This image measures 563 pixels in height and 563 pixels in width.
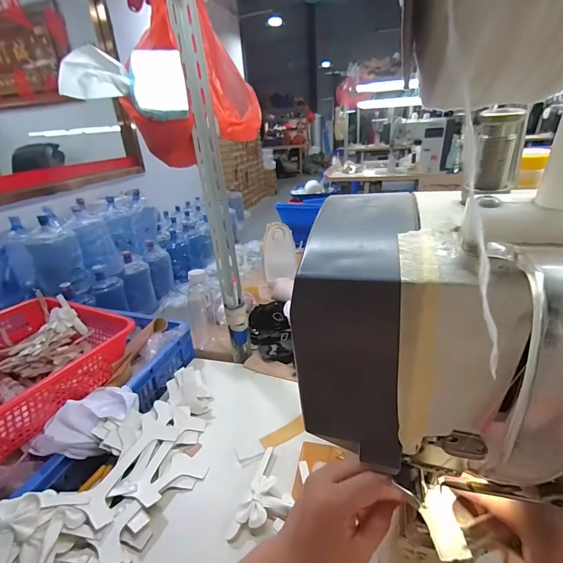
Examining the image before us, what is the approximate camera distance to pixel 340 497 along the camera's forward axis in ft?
0.849

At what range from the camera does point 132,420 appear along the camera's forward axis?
0.553 m

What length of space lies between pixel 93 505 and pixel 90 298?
169.5cm

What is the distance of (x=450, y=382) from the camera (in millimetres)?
151

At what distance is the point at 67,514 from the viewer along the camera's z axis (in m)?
0.419

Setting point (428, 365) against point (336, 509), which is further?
point (336, 509)

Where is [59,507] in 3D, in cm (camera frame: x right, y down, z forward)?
(-28.4, 28.9, 42.2)

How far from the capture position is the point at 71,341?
0.741m

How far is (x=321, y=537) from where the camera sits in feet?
0.852

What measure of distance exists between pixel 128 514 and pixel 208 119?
61.9 centimetres

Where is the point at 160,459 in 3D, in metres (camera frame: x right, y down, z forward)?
(-0.190, 0.279, 0.517)

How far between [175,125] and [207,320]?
45.3cm

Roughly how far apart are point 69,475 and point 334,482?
0.473 meters

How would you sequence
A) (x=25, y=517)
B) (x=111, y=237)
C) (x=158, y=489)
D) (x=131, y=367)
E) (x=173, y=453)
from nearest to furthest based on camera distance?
(x=25, y=517), (x=158, y=489), (x=173, y=453), (x=131, y=367), (x=111, y=237)

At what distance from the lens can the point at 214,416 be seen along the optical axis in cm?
61.4

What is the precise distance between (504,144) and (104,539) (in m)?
0.566

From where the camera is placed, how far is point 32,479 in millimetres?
452

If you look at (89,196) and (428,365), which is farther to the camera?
(89,196)

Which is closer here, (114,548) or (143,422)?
(114,548)

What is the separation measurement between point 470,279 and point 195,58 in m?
0.592

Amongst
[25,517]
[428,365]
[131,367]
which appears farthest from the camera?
[131,367]

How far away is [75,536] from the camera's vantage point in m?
0.420

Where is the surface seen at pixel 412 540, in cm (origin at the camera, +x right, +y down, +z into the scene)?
(10.5, 20.9, 26.6)
